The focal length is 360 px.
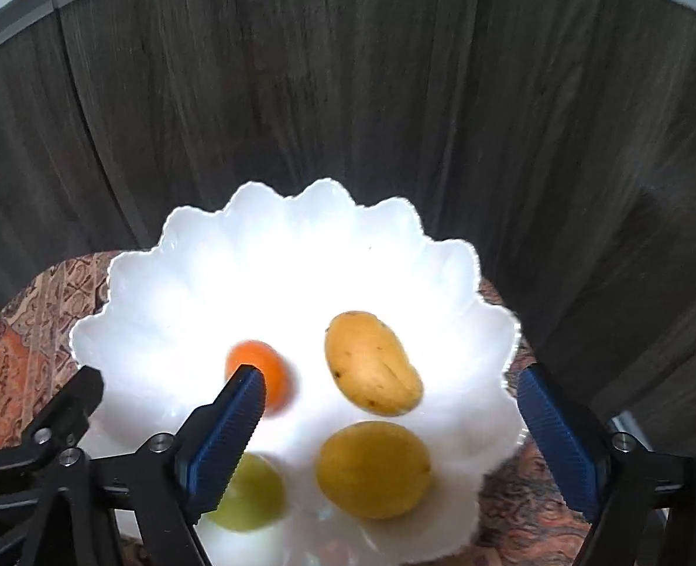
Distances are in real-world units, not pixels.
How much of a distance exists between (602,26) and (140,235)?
53.8 cm

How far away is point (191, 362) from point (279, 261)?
0.104m

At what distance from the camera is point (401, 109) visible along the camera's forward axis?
1.301 feet

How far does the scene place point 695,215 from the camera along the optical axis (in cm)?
14.8

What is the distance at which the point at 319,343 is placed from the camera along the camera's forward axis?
256 mm

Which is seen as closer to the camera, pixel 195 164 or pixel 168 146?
pixel 168 146

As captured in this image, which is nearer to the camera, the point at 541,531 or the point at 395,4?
the point at 541,531

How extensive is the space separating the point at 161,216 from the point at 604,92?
48.2cm

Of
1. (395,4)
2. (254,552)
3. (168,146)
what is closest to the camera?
(254,552)

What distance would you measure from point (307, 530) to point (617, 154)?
0.329 m

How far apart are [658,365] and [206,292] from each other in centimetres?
36.5

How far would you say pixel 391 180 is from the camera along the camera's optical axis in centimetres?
47.6

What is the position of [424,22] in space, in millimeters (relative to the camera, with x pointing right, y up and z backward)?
(75, 283, -313)

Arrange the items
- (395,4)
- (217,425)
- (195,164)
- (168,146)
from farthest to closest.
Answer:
(195,164) > (168,146) > (395,4) > (217,425)

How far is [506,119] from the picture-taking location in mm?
321

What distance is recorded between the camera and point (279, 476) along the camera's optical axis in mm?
195

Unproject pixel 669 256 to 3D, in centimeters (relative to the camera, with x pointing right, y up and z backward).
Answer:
(22.3, 1.6, -17.8)

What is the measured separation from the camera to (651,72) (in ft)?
0.470

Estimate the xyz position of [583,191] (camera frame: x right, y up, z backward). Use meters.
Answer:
(0.195, 0.076, -0.249)

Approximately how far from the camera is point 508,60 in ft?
0.933

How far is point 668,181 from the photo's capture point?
163 millimetres

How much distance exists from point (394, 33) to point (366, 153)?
0.157 meters

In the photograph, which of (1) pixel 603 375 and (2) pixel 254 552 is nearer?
(2) pixel 254 552
